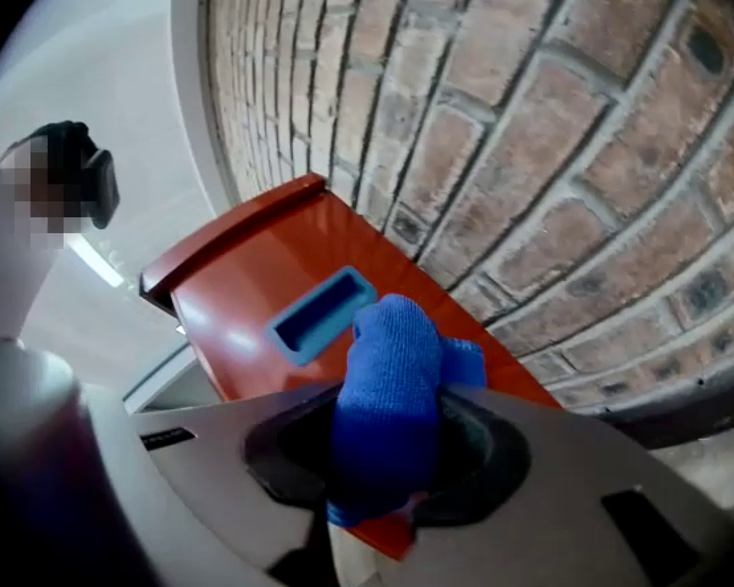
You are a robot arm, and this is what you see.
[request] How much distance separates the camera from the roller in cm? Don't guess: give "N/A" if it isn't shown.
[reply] N/A
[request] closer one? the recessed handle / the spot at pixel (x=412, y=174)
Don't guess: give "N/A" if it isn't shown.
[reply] the recessed handle
